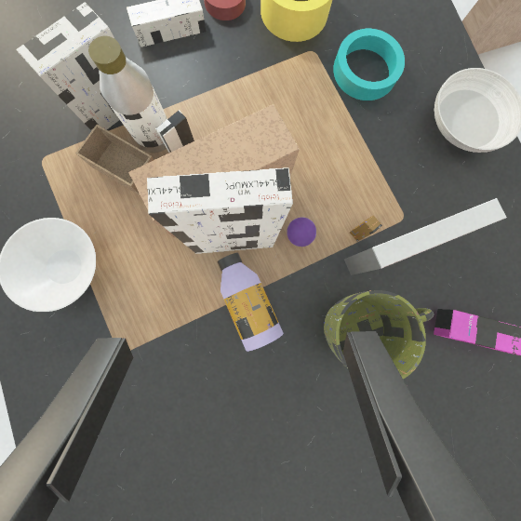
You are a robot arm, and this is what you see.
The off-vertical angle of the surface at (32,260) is 49°.
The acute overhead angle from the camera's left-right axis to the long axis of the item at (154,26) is 17°.
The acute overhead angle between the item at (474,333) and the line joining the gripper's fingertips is 15°.
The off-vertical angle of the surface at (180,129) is 1°.
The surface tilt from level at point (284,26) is 90°.
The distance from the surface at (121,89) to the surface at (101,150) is 0.131m.
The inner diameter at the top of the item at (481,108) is 0.123m.
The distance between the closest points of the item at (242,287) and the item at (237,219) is 0.008m.
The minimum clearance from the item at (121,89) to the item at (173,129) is 0.007m.
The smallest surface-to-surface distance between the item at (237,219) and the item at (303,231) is 0.020m.
